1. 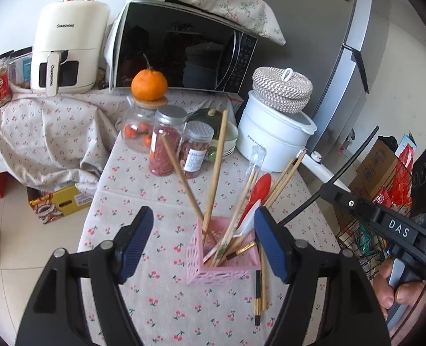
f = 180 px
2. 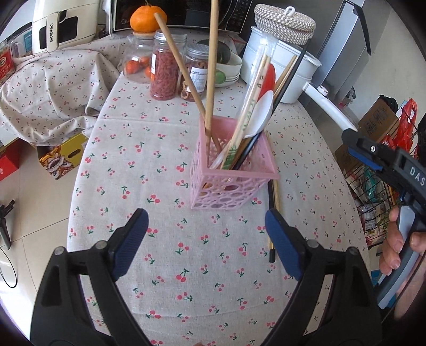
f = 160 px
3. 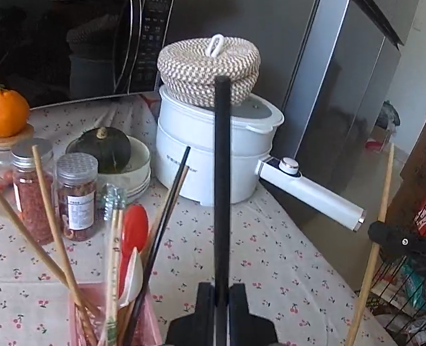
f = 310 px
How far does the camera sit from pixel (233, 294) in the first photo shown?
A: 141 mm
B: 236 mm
B
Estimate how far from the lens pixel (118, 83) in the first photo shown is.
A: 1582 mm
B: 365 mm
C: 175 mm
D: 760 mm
B
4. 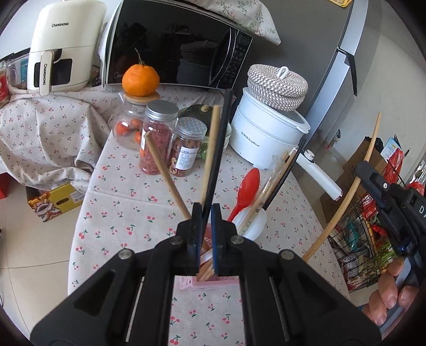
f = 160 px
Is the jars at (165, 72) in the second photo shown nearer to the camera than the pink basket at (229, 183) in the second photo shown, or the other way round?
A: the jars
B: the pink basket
B
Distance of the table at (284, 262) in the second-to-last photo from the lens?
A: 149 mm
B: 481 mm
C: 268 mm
B
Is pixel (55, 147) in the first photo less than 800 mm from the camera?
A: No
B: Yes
B
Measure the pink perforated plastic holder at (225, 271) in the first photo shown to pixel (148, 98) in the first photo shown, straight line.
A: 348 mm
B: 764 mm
A
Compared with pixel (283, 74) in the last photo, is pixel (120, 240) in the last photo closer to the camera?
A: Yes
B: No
A
